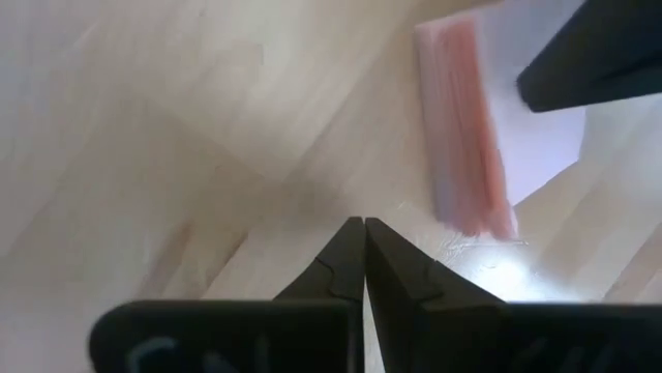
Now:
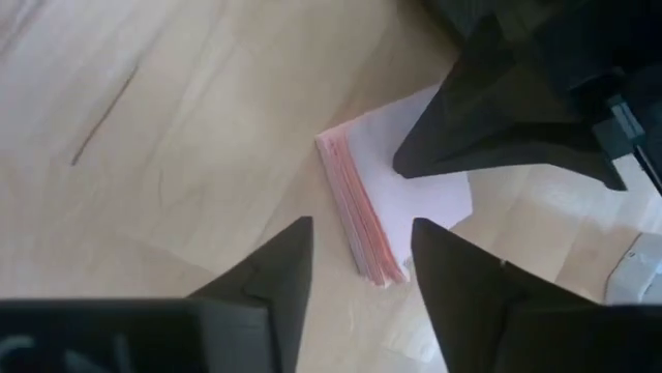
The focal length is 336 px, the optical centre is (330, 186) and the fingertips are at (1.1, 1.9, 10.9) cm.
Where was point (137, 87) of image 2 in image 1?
out of view
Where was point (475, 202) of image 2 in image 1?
[584, 144]
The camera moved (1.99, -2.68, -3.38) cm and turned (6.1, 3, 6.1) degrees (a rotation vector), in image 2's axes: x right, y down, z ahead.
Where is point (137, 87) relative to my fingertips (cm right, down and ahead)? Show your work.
Same point in image 1: out of view, so can't triangulate
Depth ≈ 10.7 cm
Right of the camera = (x − centre x) × depth / focal length = (137 − 330) × 10.7 / 336 = -6.1 cm
Down from the camera = (y − centre y) × depth / focal length = (87 − 186) × 10.7 / 336 = -3.2 cm
From the fingertips = (right, down, depth) − fingertips = (-6.1, -3.2, 10.7) − (1.1, 1.9, 10.9) = (-7.2, -5.1, -0.2) cm
Between the fingers? no
